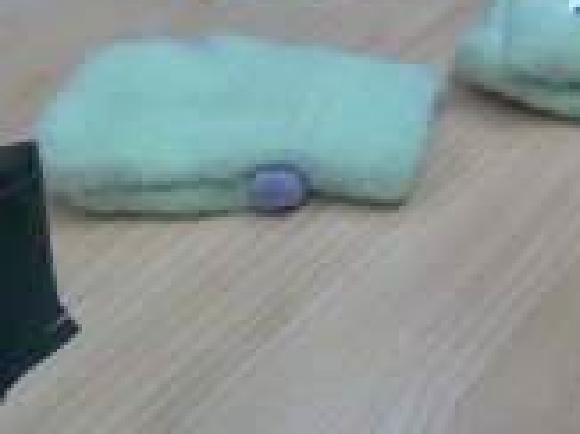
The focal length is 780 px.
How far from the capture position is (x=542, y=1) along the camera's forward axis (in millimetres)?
236

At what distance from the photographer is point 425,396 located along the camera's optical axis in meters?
0.161

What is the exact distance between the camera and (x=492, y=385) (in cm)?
16.0

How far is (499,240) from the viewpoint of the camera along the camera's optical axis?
19.4cm

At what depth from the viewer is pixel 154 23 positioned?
0.331m

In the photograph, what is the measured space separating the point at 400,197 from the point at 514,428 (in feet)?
0.241

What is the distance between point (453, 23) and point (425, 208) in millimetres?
116

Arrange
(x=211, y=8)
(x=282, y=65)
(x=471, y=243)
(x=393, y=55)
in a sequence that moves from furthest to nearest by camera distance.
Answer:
(x=211, y=8)
(x=393, y=55)
(x=282, y=65)
(x=471, y=243)

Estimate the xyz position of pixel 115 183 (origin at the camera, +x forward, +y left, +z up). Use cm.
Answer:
(21.3, 4.6, 0.9)

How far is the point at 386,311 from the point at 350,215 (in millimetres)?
38

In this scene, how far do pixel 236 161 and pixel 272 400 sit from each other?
2.70 inches

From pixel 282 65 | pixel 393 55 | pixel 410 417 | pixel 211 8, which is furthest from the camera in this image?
pixel 211 8

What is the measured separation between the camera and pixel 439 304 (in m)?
0.181

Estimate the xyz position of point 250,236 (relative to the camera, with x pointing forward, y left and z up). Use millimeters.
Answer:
(210, 10, -5)

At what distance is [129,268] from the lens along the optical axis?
207 mm

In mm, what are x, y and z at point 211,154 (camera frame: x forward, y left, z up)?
(208, 20, 17)

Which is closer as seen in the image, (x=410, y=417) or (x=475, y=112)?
(x=410, y=417)

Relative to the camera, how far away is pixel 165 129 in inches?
8.40

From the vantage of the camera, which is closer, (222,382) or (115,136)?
(222,382)

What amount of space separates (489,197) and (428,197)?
0.054ft

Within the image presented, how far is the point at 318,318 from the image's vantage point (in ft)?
0.599

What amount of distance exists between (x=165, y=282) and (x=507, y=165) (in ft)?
0.329

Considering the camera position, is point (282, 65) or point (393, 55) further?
point (393, 55)
